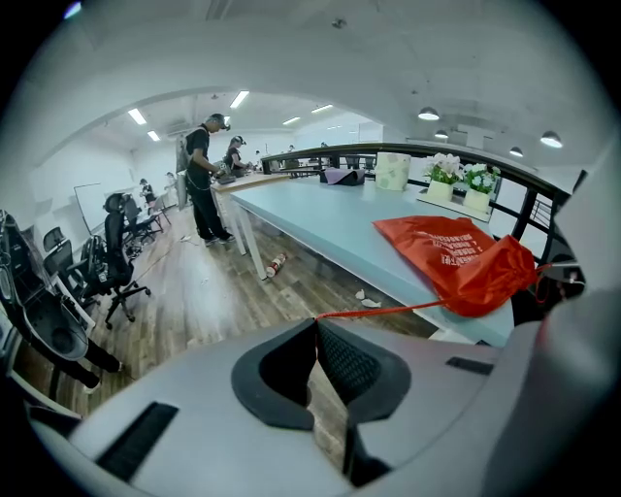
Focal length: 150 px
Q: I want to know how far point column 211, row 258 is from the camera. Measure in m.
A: 1.55 meters
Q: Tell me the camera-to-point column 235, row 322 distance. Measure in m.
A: 0.88 meters
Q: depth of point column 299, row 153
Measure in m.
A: 1.48 meters
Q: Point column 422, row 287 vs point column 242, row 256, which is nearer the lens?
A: Point column 422, row 287
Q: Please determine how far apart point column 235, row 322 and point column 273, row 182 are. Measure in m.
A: 1.32 meters
